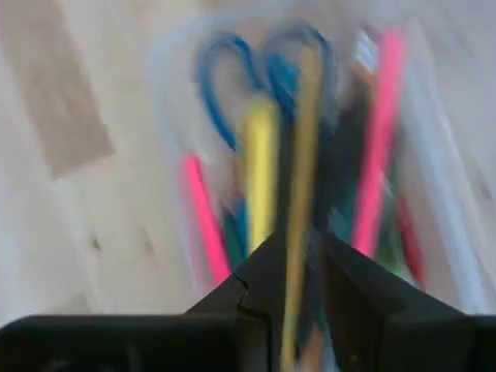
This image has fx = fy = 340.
Along the gripper's pointing direction, the pink pen seen at (394, 47) lies ahead of the fingertips by 12.2 centimeters.
The sideways correction needed to align the end effector with the pink pen seen at (394, 47) is 6.4 centimeters to the right.
